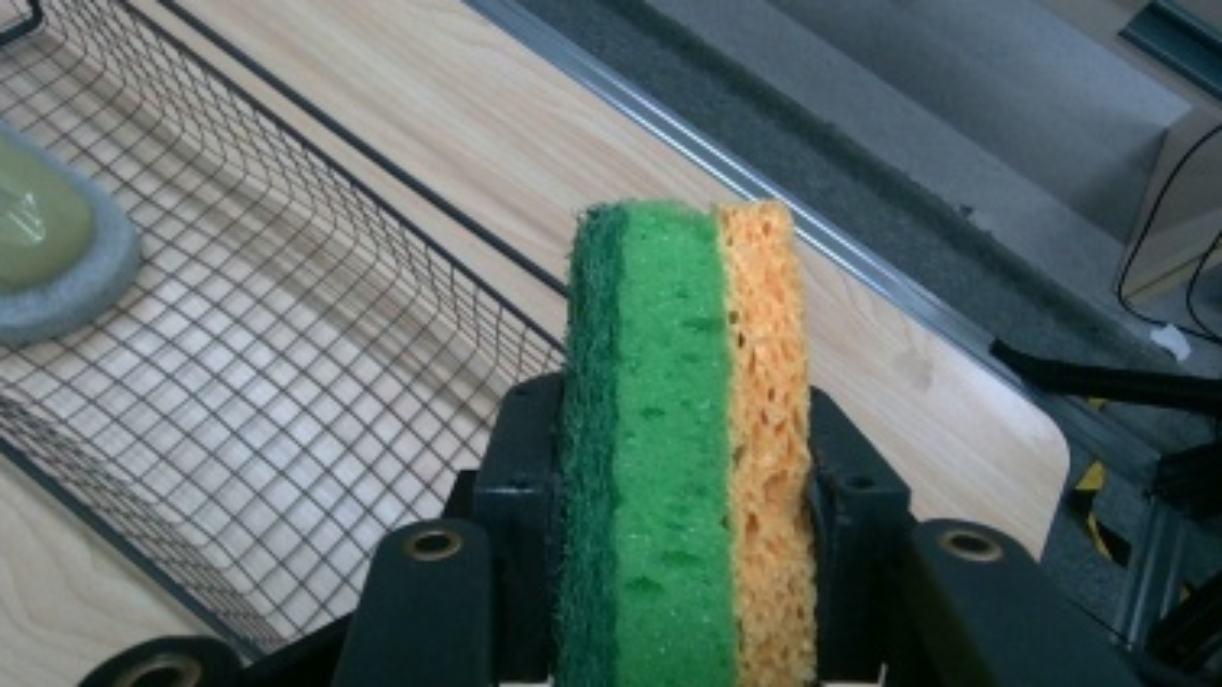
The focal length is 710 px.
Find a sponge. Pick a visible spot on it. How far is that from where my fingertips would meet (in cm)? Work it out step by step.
Where the fingertips would meet: pixel (656, 439), depth ≈ 11.2 cm
Sponge: pixel (685, 568), depth ≈ 7.3 cm
Forward = object depth - fingertip depth = 7.3 - 11.2 = -3.9 cm
Right of the fingertips ≈ 0.0 cm
Down from the fingertips ≈ 1.1 cm
Distance = √(forward² + right² + down²) = √((-3.9)² + 0.0² + 1.1²) = 4.1 cm
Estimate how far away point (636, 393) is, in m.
0.078
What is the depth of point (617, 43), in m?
1.264
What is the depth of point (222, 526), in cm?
28.4
